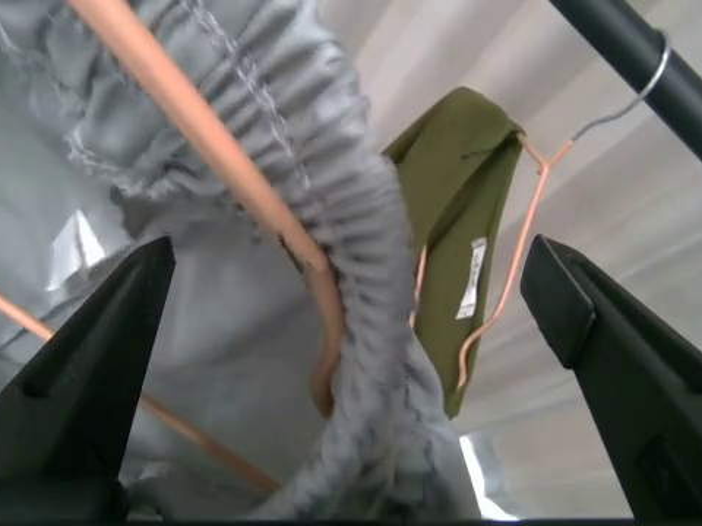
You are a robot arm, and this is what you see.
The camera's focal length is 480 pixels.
pixel column 515, row 27 distance from lens: 876 mm
farther-by pixel column 568, row 382 vs pixel column 588, row 88: 244 mm
real distance pixel column 505, row 34 to pixel column 588, row 88: 181 mm
distance from camera to pixel column 465, row 154: 394 mm
pixel column 505, row 34 distance from lens: 891 mm
closest to lens, pixel column 509, row 449 or pixel column 674, row 206: pixel column 674, row 206
